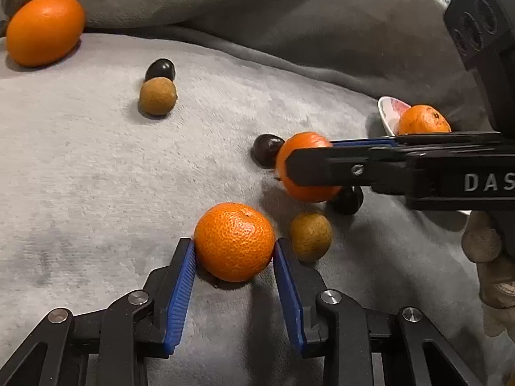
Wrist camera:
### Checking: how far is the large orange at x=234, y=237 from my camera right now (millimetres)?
109 millimetres, roughly.

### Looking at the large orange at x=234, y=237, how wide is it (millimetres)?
35 millimetres or so.

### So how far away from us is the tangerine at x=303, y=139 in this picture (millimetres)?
148 millimetres or so.

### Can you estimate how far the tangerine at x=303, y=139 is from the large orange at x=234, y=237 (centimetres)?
Looks like 7.1 centimetres.

